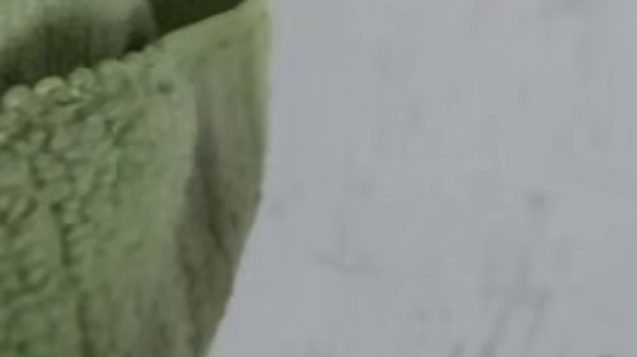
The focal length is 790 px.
1. What's the distance from my viewpoint to the surface at x=382, y=54 in centimetres?
About 27.0 centimetres.
2. What's the range from the camera to the surface at x=521, y=246 in centimetres?
About 29.6 centimetres.
3. How far off is the surface at x=292, y=202 from whoever took this picture in centimetres?
About 29.3 centimetres.
4. For this image, determine the depth of the surface at x=409, y=151. Measure in centimetres.
About 28.3 centimetres.
5. Let me know the depth of the surface at x=378, y=168. Measure in centimetres.
About 28.6 centimetres.
6. What distance separates the surface at x=356, y=93 from the camera in centimetres?
About 27.6 centimetres.
